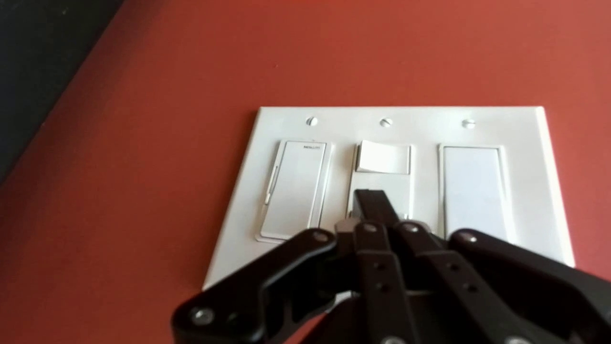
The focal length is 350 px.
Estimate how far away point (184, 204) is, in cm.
20.8
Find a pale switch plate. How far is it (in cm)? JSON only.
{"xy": [424, 125], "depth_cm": 19.0}
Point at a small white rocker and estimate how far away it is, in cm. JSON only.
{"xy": [384, 159], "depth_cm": 18.1}
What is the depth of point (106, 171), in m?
0.231
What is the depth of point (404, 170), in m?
0.176
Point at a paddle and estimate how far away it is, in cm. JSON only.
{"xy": [293, 189], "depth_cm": 18.7}
